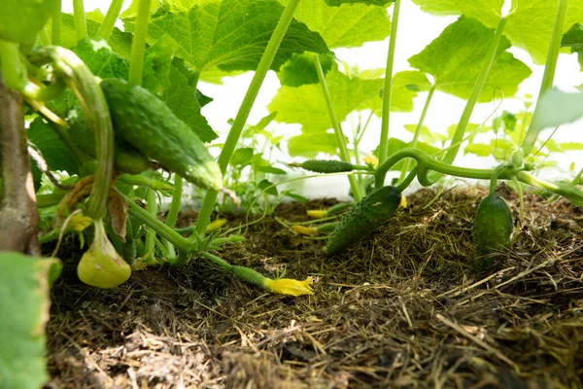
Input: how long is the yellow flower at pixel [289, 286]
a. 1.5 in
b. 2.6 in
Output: a
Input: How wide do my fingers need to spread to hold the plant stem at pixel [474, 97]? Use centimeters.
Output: 0.8 cm.
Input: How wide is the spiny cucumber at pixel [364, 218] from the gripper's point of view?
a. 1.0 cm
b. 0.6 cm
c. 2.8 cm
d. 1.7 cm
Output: c
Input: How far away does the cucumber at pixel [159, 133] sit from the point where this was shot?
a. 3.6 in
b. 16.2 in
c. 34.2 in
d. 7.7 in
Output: b
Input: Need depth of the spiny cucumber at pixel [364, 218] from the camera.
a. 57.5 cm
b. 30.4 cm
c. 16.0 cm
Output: a
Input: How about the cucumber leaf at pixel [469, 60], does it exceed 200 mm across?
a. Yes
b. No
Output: b
